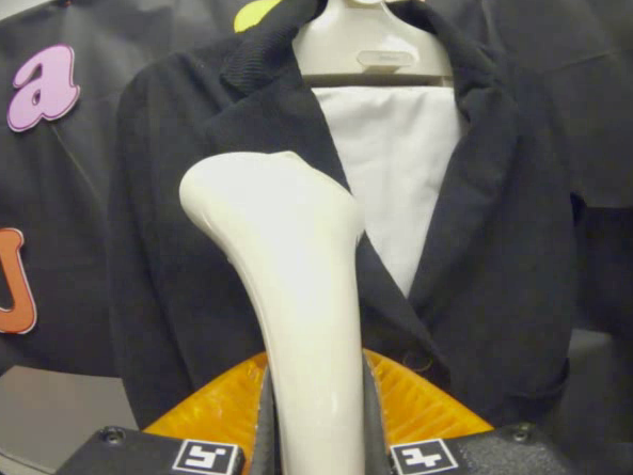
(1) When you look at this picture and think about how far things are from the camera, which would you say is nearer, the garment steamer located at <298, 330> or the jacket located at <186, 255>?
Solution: It's the garment steamer.
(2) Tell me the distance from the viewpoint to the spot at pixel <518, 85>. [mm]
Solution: 232 mm from the camera.
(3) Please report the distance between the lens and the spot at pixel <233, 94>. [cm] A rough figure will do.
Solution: About 19 cm from the camera.
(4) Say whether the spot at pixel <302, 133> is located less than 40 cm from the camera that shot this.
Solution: yes
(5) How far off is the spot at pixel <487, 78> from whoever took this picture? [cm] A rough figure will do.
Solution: Maybe 21 cm.
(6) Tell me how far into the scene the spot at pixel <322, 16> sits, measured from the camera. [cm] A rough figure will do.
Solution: It's 22 cm away.
